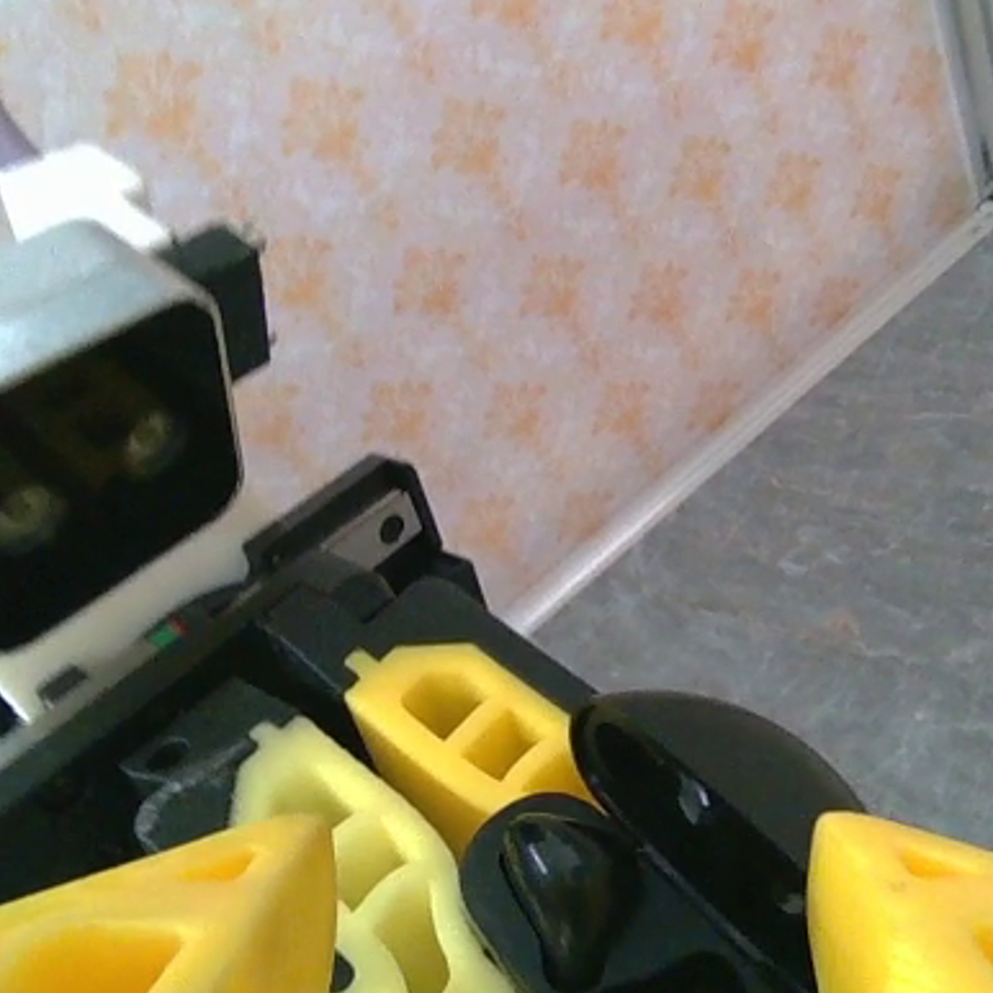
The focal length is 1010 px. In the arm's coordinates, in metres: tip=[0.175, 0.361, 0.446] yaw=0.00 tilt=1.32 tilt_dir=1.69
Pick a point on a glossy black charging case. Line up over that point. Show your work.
Glossy black charging case: at (644, 922)
Spot straight below the gripper: (687, 973)
Offset right in the picture ≈ -0.004 m
Offset up in the picture ≈ 0.006 m
Picture right, in the arm's axes = (cos(yaw), sin(yaw)) = (cos(0.00), sin(0.00)) = (1.000, 0.000)
Picture up, in the arm's axes = (-sin(yaw), cos(yaw)) = (0.000, 1.000)
Move = offset right * picture right + offset up * picture up = -0.004 * (1.000, 0.000) + 0.006 * (0.000, 1.000) = (-0.004, 0.006) m
New position = tip + move = (0.175, 0.361) + (-0.004, 0.006) = (0.171, 0.367) m
Distance to move = sqrt((-0.004)^2 + 0.006^2) = 0.007 m
Already lined up (within 0.02 m)? 0.007 < 0.02, so yes
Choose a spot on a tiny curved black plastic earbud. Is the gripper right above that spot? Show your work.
Tiny curved black plastic earbud: at (569, 870)
Spot straight below the gripper: (687, 973)
Offset right in the picture ≈ -0.009 m
Offset up in the picture ≈ 0.009 m
Picture right, in the arm's axes = (cos(yaw), sin(yaw)) = (cos(0.00), sin(0.00)) = (1.000, 0.000)
Picture up, in the arm's axes = (-sin(yaw), cos(yaw)) = (0.000, 1.000)
Move = offset right * picture right + offset up * picture up = -0.009 * (1.000, 0.000) + 0.009 * (0.000, 1.000) = (-0.009, 0.009) m
New position = tip + move = (0.175, 0.361) + (-0.009, 0.009) = (0.166, 0.370) m
Distance to move = sqrt((-0.009)^2 + 0.009^2) = 0.013 m
Lined up (within 0.02 m)? 0.013 < 0.02, so yes
